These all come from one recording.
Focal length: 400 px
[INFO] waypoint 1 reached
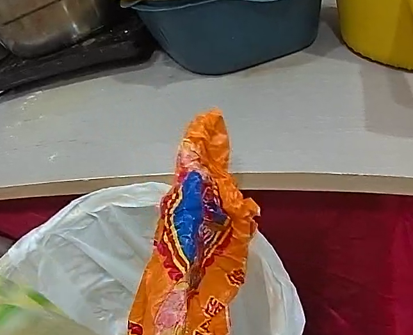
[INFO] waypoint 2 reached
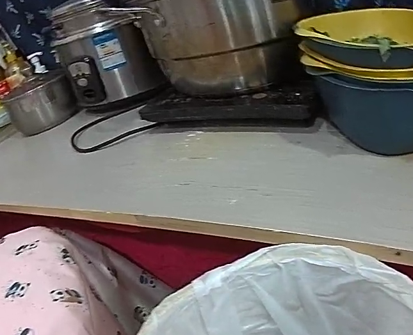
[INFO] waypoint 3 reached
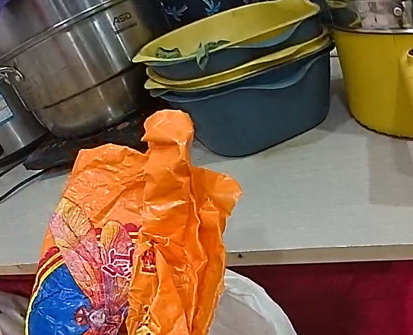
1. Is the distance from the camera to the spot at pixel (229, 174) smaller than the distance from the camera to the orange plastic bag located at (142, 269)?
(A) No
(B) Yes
(A) No
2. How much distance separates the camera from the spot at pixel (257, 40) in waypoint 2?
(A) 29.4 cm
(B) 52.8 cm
(B) 52.8 cm
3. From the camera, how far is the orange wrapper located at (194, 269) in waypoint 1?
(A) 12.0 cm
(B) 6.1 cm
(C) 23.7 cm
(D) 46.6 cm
(A) 12.0 cm
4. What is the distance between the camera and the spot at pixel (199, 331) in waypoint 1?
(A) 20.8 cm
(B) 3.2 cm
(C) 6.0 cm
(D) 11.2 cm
(D) 11.2 cm
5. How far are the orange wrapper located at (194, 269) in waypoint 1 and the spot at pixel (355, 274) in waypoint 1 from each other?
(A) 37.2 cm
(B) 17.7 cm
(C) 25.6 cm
(A) 37.2 cm
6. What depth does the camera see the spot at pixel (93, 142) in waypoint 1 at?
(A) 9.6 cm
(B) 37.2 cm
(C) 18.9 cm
(B) 37.2 cm
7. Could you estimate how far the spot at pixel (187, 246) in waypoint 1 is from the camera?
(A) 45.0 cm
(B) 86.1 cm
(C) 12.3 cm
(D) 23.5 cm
(C) 12.3 cm
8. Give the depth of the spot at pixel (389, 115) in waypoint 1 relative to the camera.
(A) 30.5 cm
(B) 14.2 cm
(A) 30.5 cm
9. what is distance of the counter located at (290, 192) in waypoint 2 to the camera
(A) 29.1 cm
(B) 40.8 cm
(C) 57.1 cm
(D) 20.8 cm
(B) 40.8 cm
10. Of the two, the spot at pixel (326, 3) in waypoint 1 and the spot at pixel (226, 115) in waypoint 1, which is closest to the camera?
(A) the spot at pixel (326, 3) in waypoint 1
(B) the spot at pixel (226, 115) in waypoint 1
(B) the spot at pixel (226, 115) in waypoint 1
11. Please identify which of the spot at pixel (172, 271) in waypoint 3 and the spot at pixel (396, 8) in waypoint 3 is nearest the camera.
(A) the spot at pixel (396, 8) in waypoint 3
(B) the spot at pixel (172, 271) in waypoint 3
(B) the spot at pixel (172, 271) in waypoint 3
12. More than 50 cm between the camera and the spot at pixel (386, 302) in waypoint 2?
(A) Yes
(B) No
(B) No
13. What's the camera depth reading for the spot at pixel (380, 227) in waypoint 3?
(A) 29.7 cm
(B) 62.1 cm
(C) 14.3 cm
(A) 29.7 cm
